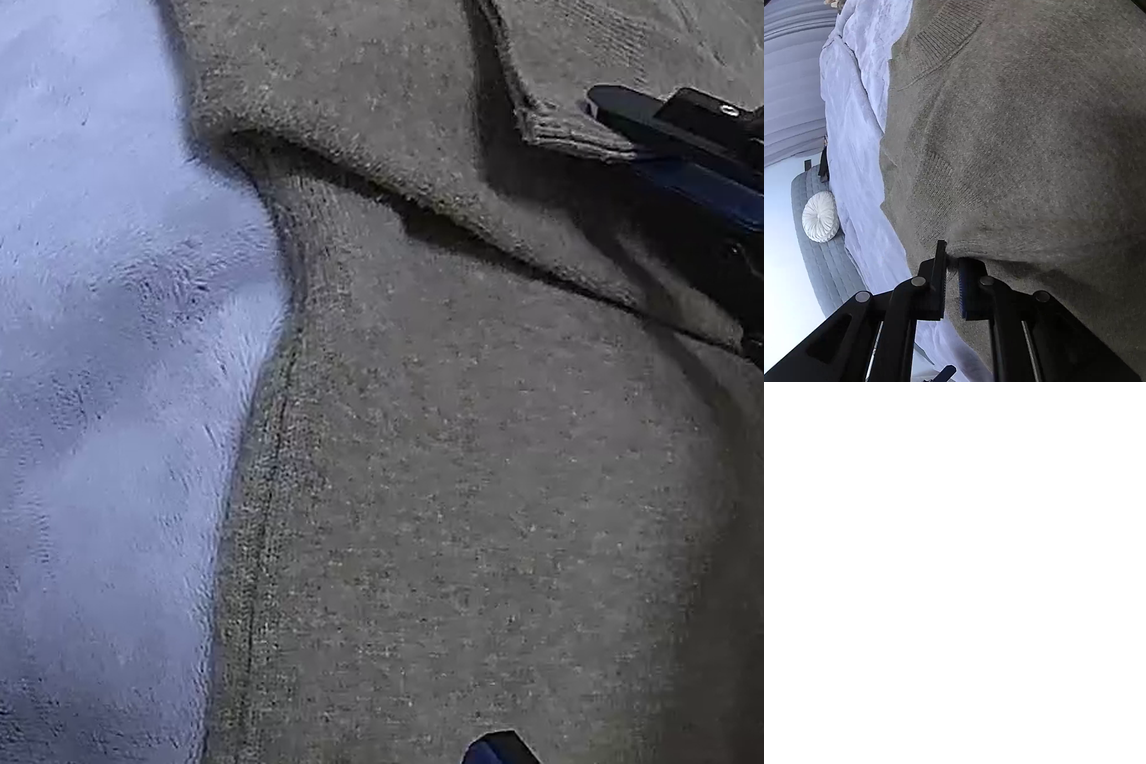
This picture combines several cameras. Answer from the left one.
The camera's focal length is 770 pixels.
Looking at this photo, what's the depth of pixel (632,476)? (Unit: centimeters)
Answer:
Around 21.6cm.
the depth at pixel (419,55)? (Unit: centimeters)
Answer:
Looks like 21.0cm.
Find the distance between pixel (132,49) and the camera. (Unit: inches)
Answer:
Roughly 7.1in.
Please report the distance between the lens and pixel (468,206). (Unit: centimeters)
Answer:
It's roughly 20.3cm from the lens.
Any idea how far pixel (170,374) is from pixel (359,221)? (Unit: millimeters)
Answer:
Around 64mm, point to point.
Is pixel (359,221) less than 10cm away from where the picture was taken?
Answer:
No
